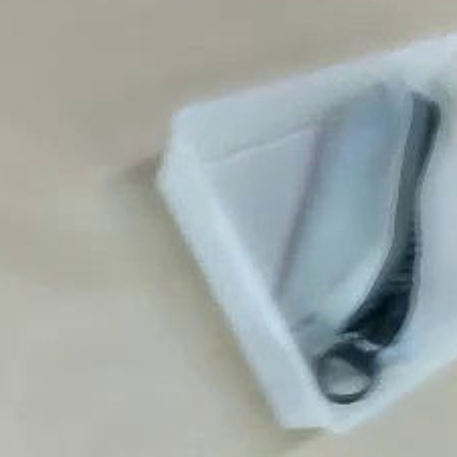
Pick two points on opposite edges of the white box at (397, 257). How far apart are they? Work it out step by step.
True span ≈ 21.1 cm
Edge pixels: (307, 76), (449, 360)
Apparent span = sqrt((449 - 307)^2 + (360 - 76)^2) = 318 px
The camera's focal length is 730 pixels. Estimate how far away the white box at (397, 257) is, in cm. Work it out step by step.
Depth = focal length * true span / apparent span = 730 * 21.1 / 318 = 48.4 cm
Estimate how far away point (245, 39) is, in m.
0.55
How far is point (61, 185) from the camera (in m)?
0.47
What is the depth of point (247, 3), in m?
0.56
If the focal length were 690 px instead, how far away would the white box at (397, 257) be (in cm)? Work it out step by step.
Depth = focal length * true span / apparent span = 690 * 21.1 / 318 = 45.8 cm
